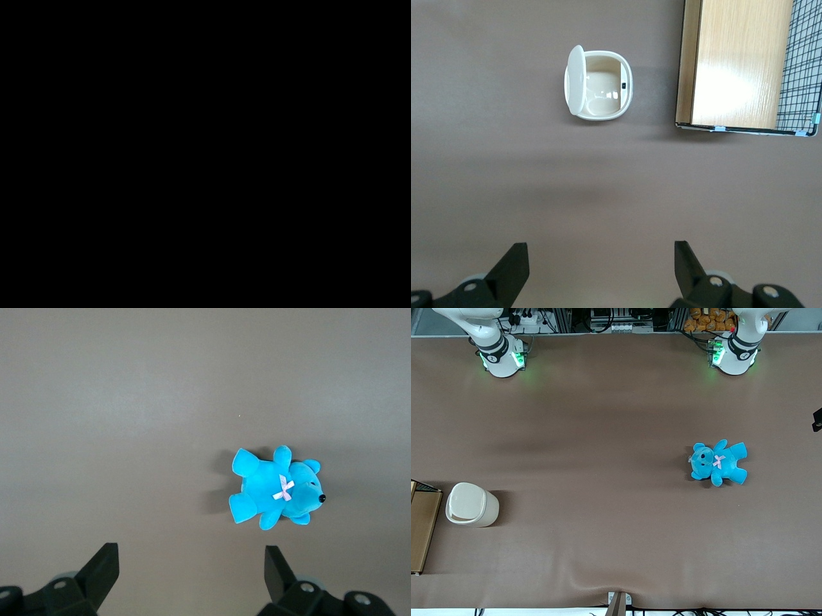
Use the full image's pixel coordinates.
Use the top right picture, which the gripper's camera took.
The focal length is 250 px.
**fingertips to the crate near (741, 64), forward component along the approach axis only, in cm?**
Approx. 30.7 cm.

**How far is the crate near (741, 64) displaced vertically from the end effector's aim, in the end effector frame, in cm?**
About 17.5 cm up.

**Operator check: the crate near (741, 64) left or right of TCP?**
Right!

